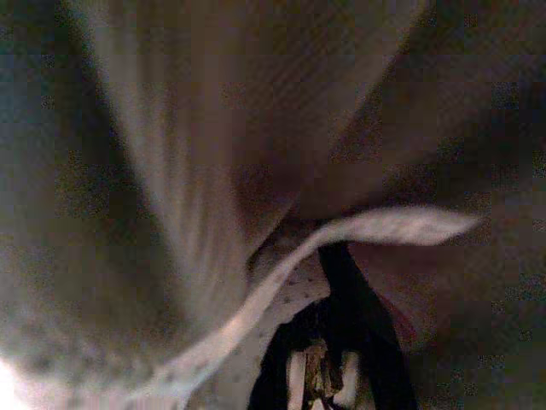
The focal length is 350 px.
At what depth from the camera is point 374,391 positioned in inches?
2.38

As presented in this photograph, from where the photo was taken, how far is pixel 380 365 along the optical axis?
0.062m

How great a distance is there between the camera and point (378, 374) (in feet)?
0.201
